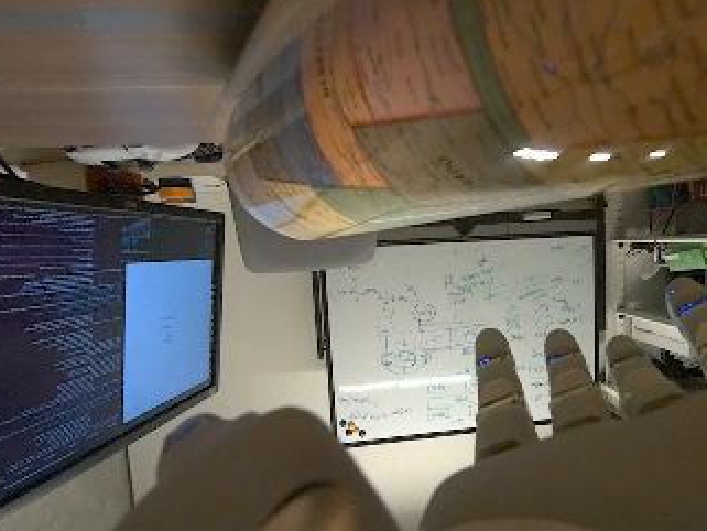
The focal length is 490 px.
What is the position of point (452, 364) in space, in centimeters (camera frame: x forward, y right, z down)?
(202.4, 42.9, 39.0)

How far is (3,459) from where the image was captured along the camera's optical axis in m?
0.68

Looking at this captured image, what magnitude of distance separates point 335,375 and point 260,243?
0.66 meters

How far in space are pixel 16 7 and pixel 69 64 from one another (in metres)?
0.07

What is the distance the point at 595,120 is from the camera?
0.08 m

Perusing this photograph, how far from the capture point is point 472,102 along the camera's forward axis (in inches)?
4.12

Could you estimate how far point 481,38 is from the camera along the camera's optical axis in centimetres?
9.4

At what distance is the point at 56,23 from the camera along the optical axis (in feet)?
0.88

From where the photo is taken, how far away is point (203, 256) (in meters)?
1.11

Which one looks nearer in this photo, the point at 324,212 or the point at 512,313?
the point at 324,212

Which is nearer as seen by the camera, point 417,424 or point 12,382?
point 12,382

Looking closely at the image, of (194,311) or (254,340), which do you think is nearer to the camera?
(194,311)

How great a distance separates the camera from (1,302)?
669 millimetres

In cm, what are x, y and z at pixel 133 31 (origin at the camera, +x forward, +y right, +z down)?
(27.6, -10.1, -10.3)

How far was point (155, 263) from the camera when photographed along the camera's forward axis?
0.95 m

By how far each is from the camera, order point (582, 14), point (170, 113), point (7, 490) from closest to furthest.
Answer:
point (582, 14)
point (170, 113)
point (7, 490)

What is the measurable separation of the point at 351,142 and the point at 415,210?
0.104 feet

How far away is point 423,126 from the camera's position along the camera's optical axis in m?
0.12

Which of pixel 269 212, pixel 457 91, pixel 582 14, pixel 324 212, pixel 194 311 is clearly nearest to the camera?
pixel 582 14

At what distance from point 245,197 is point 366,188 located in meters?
0.15

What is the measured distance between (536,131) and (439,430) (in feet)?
6.88

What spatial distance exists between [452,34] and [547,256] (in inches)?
80.13

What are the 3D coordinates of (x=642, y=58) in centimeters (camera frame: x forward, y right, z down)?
(6.9, 4.4, -2.9)
